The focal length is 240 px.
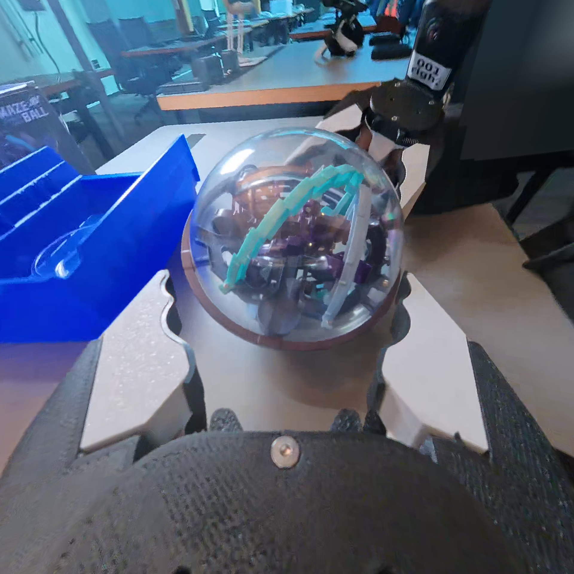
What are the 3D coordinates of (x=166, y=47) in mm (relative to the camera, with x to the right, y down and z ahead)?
(-1253, -2476, 2495)

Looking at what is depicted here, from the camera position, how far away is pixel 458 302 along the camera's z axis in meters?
0.237

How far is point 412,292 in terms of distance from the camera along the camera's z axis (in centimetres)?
10.7

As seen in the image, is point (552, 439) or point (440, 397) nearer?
point (440, 397)

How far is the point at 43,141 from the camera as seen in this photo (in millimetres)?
354

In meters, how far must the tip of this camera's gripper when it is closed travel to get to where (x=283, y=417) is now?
0.119

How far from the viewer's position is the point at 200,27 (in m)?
4.098

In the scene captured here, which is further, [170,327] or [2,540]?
[170,327]

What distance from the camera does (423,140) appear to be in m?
0.242

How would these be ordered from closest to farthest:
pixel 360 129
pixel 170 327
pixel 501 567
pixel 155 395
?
pixel 501 567
pixel 155 395
pixel 170 327
pixel 360 129

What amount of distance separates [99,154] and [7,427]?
331.8 centimetres

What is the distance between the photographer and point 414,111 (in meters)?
0.243

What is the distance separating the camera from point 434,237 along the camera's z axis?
0.300 metres

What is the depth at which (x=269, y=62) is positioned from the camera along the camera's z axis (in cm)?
96.6

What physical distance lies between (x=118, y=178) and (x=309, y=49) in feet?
4.067

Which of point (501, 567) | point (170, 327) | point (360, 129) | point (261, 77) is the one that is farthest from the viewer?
point (261, 77)

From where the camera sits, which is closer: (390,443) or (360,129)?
(390,443)

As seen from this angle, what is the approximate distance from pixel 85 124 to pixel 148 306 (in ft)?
8.387

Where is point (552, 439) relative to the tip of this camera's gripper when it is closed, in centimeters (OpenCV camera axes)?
(17.8, 11.6, 0.8)

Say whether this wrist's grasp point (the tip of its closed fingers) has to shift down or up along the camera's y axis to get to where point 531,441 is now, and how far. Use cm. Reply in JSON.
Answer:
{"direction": "down", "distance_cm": 5.0}

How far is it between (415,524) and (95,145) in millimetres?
3781

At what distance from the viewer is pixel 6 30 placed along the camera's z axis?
3178 mm

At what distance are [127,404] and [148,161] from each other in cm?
64.7

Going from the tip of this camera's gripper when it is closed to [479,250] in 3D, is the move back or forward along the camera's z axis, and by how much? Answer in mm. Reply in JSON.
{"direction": "forward", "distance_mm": 127}

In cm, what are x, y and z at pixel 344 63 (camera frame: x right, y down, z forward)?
(18.9, -73.4, 79.3)

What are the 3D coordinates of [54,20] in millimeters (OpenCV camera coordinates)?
(-3687, -4228, 3820)

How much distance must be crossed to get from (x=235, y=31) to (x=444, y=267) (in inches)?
75.74
